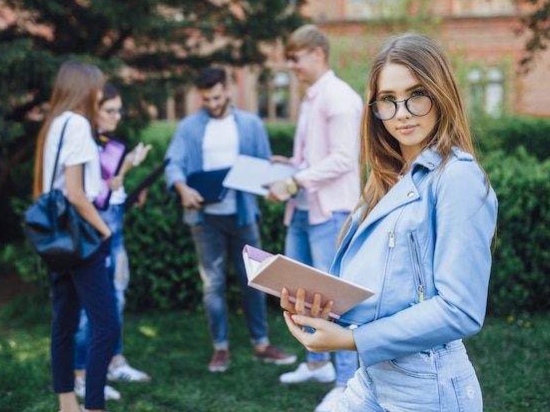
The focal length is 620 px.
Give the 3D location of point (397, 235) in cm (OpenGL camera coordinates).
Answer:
(33, -8, -164)

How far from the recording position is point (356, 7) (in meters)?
24.4

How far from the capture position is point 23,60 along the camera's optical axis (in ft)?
18.7

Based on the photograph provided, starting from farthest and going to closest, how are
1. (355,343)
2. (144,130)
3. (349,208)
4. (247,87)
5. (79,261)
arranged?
(247,87) > (144,130) > (349,208) > (79,261) > (355,343)

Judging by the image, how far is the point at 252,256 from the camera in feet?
6.03

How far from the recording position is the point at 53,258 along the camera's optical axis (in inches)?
127

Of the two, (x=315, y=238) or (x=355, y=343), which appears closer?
(x=355, y=343)

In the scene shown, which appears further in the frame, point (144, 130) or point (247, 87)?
point (247, 87)

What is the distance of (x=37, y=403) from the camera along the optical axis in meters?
4.00

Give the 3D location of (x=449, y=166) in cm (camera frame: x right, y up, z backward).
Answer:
(45, 10, -161)

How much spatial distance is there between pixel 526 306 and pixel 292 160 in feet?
9.25

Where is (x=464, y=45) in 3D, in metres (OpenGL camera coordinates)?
(6.98, 5.91, -22.69)

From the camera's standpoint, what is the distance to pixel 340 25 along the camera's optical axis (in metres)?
24.1

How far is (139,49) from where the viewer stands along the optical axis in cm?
759

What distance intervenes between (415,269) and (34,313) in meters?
5.27

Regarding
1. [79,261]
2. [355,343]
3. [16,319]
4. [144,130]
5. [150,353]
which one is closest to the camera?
[355,343]

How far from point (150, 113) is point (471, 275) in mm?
6378

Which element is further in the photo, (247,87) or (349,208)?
(247,87)

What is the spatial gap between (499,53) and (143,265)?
21.0 metres

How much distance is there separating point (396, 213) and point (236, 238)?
2978 millimetres

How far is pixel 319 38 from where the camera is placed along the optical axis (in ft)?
13.1

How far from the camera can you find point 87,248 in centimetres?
329

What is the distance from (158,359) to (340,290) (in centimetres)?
356
